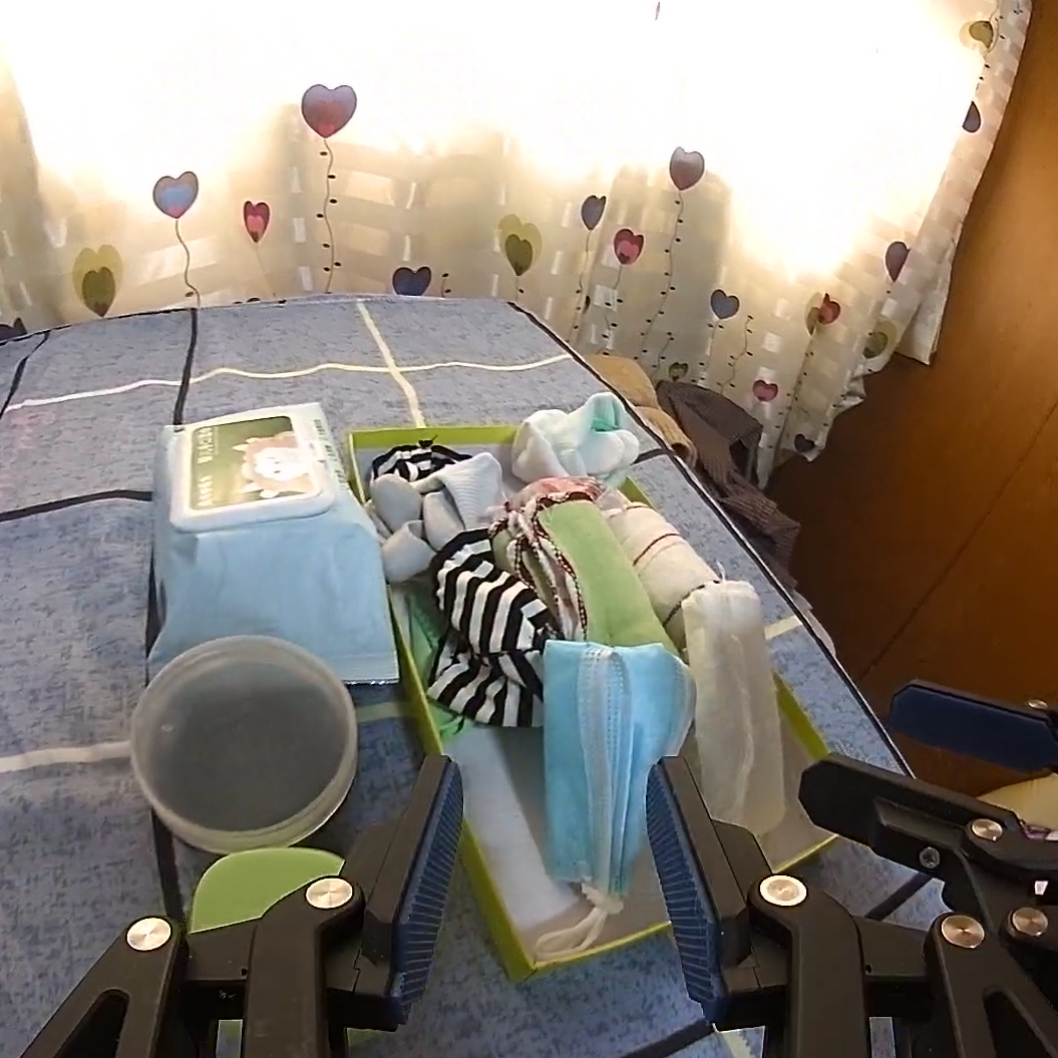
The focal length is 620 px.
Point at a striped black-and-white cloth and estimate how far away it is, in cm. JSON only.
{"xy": [483, 637], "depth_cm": 22.3}
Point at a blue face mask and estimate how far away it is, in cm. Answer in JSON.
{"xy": [604, 747], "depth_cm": 19.4}
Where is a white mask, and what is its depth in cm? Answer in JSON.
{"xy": [739, 687], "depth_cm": 22.7}
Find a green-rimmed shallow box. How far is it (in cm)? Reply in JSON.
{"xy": [804, 727], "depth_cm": 24.9}
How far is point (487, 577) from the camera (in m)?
0.246
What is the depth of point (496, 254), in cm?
64.3
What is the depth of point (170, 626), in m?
0.187
